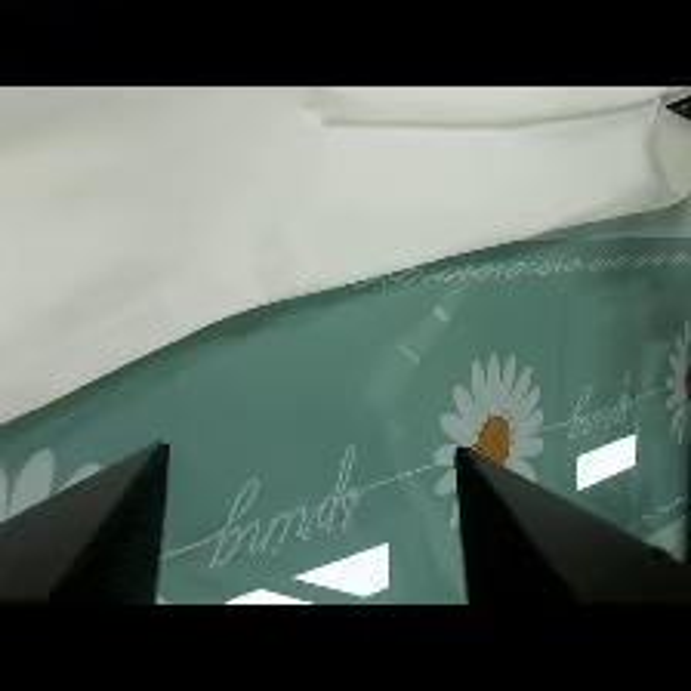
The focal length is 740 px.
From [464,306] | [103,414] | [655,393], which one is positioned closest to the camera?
[103,414]

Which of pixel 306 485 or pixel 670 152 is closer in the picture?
pixel 306 485

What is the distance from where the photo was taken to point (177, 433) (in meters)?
0.328

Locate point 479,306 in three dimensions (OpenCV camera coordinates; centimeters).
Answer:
(10.0, -3.2, 46.9)

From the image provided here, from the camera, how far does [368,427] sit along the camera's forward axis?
411mm

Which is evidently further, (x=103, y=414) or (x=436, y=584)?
(x=436, y=584)

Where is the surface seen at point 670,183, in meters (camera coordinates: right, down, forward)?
(0.294, -0.147, 0.624)

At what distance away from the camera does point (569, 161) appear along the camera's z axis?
20.38 inches

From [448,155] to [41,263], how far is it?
0.815ft

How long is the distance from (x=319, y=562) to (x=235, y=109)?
0.761 ft

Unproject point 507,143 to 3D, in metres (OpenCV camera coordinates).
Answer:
(0.117, -0.135, 0.467)

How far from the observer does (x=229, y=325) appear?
1.121 ft

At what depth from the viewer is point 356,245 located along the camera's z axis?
391 mm

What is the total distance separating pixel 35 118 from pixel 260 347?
0.458 feet

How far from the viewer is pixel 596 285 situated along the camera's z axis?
0.564 meters

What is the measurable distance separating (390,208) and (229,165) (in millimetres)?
107

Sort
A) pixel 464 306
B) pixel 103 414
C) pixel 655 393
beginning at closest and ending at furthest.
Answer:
1. pixel 103 414
2. pixel 464 306
3. pixel 655 393

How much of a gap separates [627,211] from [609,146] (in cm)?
5.9

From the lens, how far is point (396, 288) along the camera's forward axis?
0.415m

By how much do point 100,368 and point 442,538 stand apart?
0.255 m

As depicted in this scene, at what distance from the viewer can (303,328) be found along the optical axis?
373mm

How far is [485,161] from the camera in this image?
45.5 centimetres

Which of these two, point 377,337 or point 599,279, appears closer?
point 377,337
